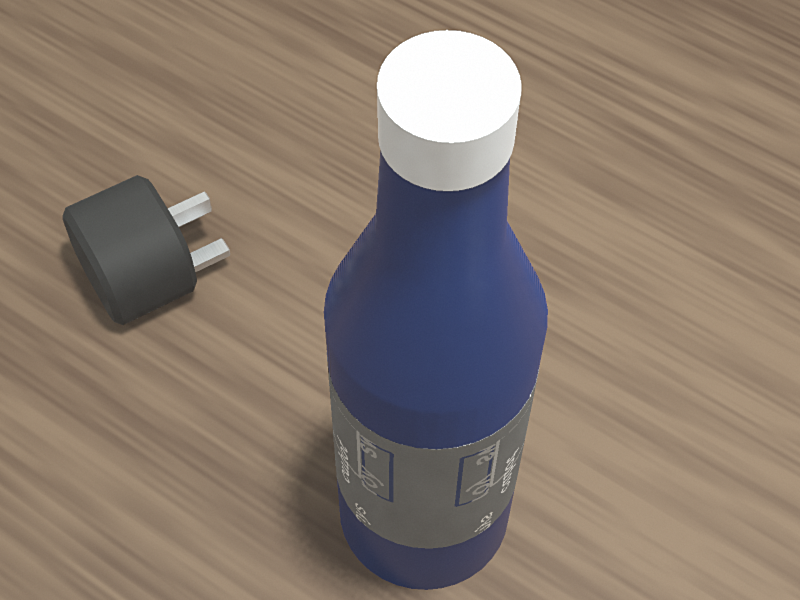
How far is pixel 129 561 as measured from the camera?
0.472 m

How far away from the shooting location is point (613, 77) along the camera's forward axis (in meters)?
0.585

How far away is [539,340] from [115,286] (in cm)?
19.3

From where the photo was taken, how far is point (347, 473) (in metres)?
0.416

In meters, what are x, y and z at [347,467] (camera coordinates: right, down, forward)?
(-0.016, 0.051, 0.411)

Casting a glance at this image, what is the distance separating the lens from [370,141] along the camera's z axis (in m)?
0.566

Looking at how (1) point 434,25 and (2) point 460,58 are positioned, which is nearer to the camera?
(2) point 460,58

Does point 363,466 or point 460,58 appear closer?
point 460,58

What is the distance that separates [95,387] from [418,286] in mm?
220

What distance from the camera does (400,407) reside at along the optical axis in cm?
35.0

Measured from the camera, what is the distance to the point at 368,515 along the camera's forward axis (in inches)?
16.78

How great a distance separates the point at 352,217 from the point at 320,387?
0.077 meters

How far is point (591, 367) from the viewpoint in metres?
0.512

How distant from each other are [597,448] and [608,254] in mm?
85

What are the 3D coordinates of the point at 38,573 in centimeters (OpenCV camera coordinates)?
(-12.5, 9.4, 46.9)

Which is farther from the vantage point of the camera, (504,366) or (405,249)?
(504,366)

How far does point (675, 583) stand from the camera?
1.538 feet
